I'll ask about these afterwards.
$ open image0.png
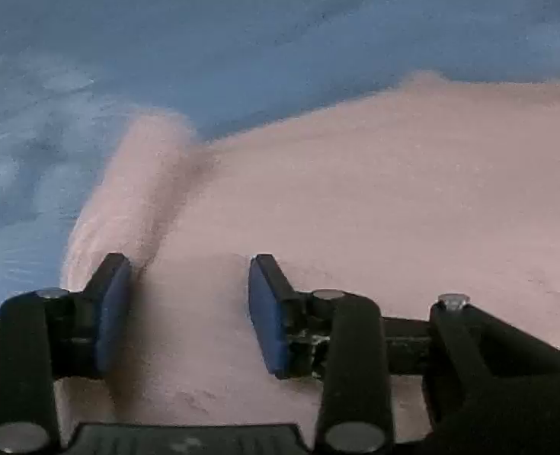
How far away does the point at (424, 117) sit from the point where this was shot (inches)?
It's 8.3 inches away.
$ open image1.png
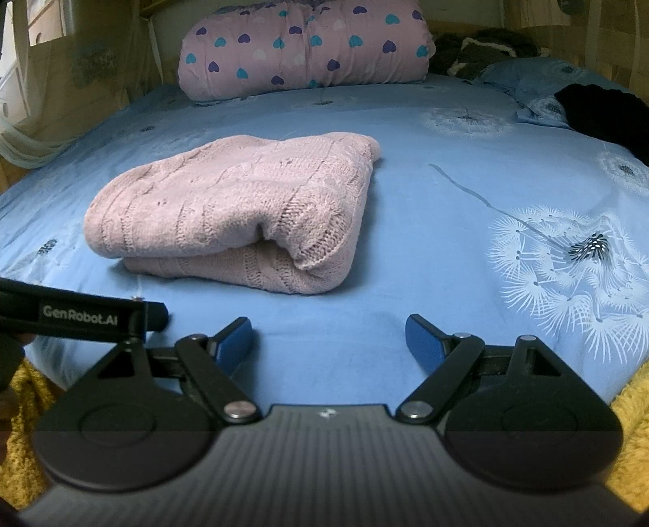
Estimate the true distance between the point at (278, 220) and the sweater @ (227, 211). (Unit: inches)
About 1.1 inches apart.
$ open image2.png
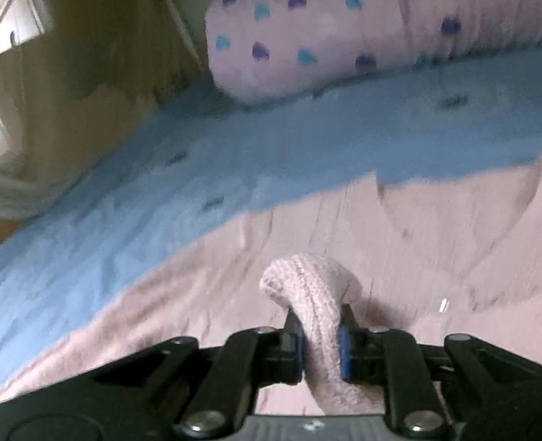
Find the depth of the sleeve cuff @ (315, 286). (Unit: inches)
Somewhere near 5.4 inches.
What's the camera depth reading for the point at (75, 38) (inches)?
41.1 inches.
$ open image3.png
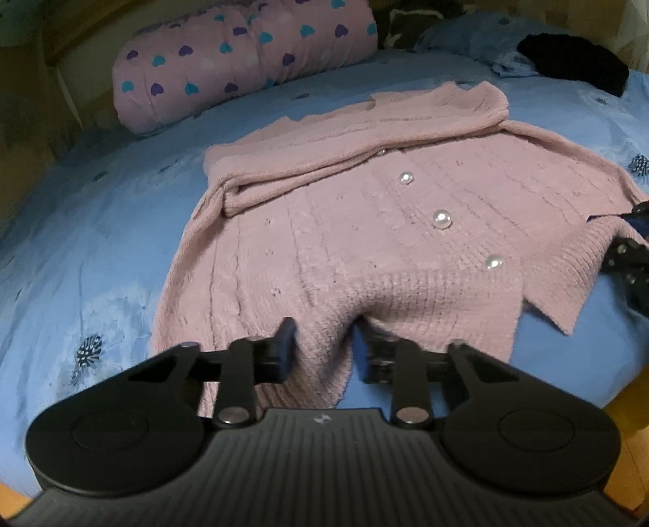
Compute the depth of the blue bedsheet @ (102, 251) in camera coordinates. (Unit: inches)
About 12.9 inches from the camera.
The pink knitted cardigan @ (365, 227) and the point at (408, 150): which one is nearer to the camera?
The pink knitted cardigan @ (365, 227) is in front.
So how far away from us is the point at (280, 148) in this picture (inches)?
Its depth is about 13.9 inches.
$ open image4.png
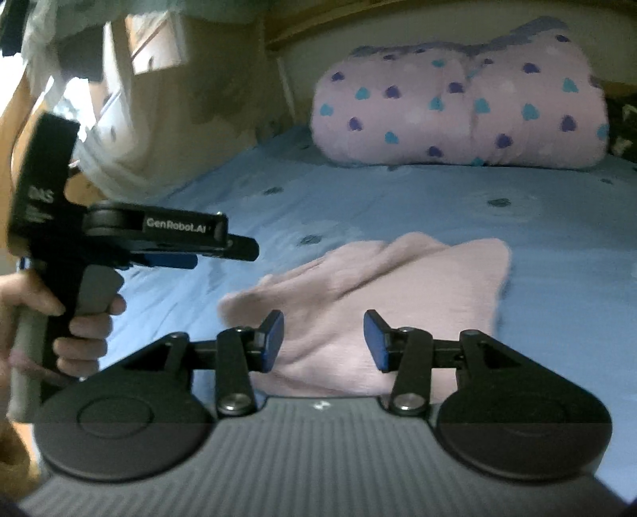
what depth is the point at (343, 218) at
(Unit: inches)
About 22.1 inches.
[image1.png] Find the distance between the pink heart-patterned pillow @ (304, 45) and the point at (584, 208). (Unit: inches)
33.9 inches
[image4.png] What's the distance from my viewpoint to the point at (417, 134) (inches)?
Looks like 27.3 inches.
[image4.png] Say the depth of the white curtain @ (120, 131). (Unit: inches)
32.3 inches or so.
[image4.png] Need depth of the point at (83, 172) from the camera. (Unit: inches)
The camera is 29.2 inches from the point at (83, 172).
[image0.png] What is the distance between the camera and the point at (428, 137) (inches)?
Approximately 7.9 inches.
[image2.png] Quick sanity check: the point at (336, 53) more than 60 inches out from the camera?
no
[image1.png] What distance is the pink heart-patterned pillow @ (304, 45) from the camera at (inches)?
30.2 inches, roughly.
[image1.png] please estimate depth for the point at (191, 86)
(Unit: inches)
The depth is 34.5 inches.
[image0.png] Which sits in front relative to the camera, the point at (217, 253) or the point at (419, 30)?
The point at (217, 253).
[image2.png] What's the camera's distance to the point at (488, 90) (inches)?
Its depth is about 18.0 inches.
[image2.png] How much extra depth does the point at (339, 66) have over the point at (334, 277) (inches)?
Close to 22.2 inches.
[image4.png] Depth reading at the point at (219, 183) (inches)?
41.1 inches from the camera.
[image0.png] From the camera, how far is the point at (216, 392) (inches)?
It's 5.5 inches away.
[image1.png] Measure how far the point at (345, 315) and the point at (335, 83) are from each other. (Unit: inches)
Around 35.5 inches, point to point.
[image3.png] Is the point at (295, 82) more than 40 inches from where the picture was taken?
no
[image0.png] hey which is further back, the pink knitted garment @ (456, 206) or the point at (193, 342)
Probably the pink knitted garment @ (456, 206).
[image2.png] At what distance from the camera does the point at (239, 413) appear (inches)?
It's 2.4 inches away.
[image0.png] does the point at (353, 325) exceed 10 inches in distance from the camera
no
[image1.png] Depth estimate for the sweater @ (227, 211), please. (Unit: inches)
Depth: 6.0 inches.
